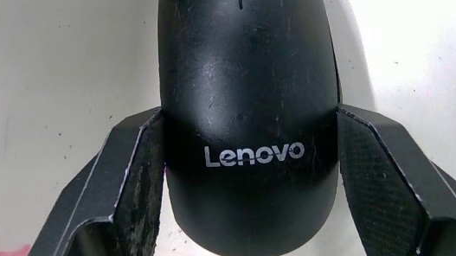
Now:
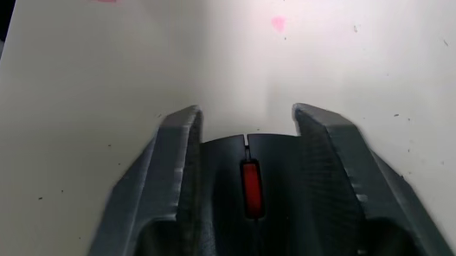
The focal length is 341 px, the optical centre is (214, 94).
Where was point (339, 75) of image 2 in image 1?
out of view
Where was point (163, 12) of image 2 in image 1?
out of view
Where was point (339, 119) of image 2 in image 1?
on the gripper
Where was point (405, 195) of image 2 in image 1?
on the gripper
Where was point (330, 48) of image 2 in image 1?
out of view
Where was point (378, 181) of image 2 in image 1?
on the gripper
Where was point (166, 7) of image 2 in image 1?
out of view
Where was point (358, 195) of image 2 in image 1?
on the gripper
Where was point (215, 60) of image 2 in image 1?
out of view
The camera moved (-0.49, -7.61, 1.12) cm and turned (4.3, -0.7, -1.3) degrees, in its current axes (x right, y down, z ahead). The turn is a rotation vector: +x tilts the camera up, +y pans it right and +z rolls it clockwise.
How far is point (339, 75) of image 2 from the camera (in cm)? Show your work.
Same point in image 1: out of view, so can't triangulate
Estimated depth: about 14.7 cm
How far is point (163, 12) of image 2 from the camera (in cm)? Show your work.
Same point in image 1: out of view, so can't triangulate
Estimated depth: about 16.1 cm
